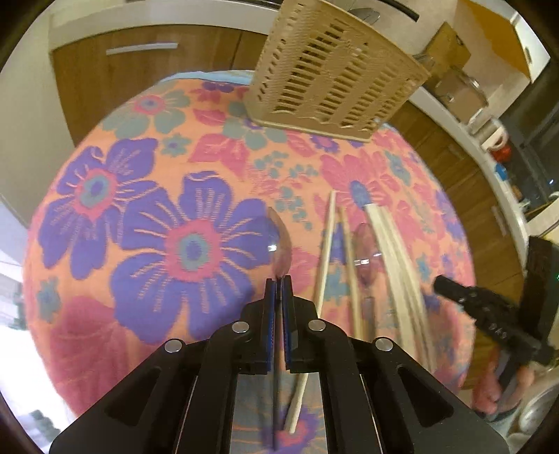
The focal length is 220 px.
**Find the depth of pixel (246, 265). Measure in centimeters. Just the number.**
14.0

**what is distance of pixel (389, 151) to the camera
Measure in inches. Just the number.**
11.7

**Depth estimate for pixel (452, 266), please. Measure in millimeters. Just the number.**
247

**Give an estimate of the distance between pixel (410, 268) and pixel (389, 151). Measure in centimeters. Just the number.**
20.2

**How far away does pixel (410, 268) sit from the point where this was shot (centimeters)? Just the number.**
19.5

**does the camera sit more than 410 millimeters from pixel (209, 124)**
no

